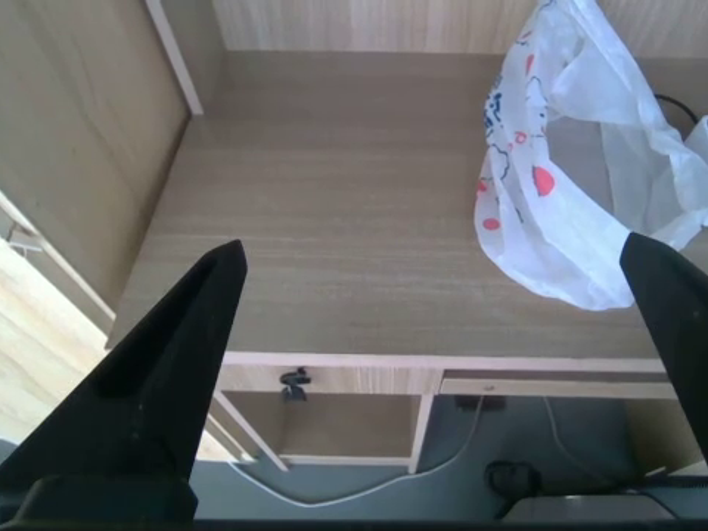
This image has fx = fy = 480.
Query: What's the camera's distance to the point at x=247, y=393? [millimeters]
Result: 745 millimetres
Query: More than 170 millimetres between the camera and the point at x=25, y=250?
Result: yep
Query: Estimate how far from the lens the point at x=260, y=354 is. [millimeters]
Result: 440 millimetres
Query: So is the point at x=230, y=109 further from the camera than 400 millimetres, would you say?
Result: yep
